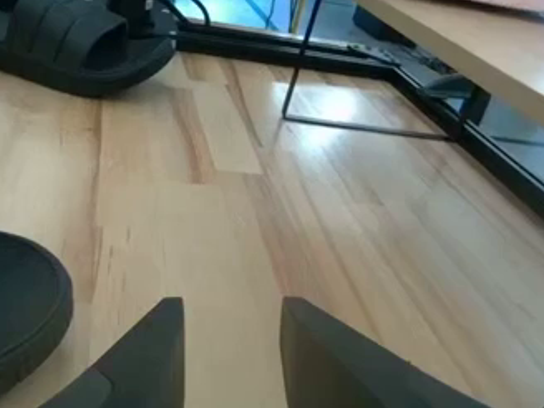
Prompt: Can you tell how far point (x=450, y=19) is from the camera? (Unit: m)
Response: approximately 0.396 m

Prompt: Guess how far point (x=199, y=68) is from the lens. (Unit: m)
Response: approximately 0.649 m

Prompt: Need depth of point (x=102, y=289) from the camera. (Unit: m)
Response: approximately 0.286 m

